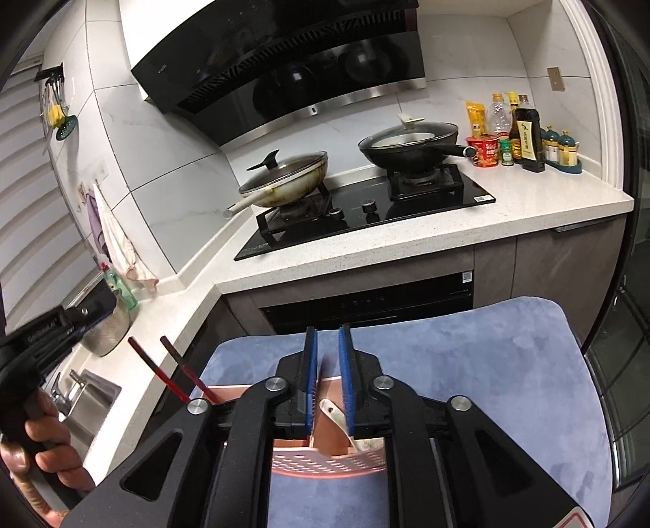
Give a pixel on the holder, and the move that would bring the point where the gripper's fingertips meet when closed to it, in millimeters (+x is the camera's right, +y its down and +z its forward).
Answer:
(325,463), offset (-3, 146, 62)

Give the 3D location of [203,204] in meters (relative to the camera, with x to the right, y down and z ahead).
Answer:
(-0.470, -0.263, 0.857)

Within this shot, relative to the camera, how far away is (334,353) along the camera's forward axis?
39.6 centimetres

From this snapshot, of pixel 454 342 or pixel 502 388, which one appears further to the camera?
pixel 454 342

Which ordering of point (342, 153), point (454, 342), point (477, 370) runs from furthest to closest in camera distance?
point (342, 153) > point (454, 342) > point (477, 370)

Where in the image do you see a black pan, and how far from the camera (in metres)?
(410, 146), 0.564 metres

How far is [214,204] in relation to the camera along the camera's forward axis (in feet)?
3.010

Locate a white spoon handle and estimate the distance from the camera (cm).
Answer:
(334, 414), 21.6 cm

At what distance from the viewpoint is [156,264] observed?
0.679 metres

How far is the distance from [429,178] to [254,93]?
682 mm

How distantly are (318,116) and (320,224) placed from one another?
0.518 m

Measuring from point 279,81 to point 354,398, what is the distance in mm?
960

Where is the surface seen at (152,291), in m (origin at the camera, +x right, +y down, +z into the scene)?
(-0.623, 0.063, 0.742)

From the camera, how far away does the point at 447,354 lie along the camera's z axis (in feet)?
1.064

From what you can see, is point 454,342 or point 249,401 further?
point 454,342

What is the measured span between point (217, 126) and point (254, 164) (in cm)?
25.8

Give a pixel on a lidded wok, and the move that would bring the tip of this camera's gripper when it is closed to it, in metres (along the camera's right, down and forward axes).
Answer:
(284, 178), offset (-0.123, -0.306, 0.548)

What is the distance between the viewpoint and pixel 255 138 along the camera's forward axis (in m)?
0.918

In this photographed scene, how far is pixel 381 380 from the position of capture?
0.077 meters

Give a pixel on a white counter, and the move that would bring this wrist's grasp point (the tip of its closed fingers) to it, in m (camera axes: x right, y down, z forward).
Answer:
(365, 252), offset (0.083, -0.082, 0.410)

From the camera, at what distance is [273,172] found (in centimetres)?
73.1

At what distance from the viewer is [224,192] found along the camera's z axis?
3.234 ft
